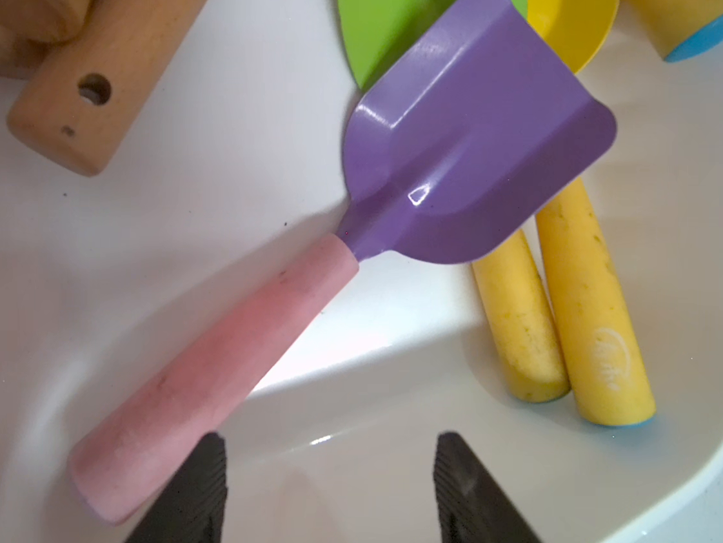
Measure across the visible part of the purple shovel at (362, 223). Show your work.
True size ≈ 19.8 cm
Opposite edges: (73, 479), (555, 54)
Size in pixels = sqrt((555 - 73)^2 + (479 - 54)^2) = 643 px
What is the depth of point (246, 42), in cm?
14.1
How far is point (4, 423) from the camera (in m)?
0.126
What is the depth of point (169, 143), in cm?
13.6
